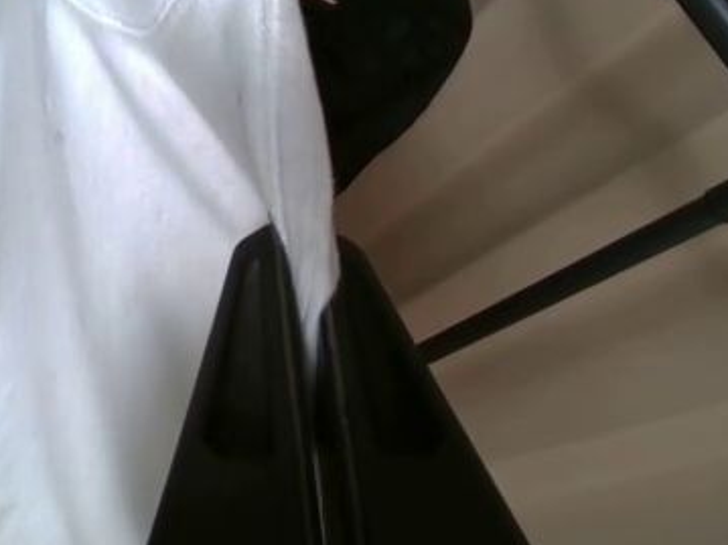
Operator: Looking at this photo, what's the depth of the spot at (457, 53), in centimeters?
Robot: Around 71.7 centimeters.
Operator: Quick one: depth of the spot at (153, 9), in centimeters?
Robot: Around 14.3 centimeters.
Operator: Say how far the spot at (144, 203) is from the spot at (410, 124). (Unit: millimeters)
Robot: Around 650 millimeters.
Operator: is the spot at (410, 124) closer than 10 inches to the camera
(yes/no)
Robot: No.
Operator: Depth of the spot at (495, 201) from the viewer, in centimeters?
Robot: Around 74.7 centimeters.
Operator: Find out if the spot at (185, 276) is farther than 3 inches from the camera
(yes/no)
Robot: Yes.
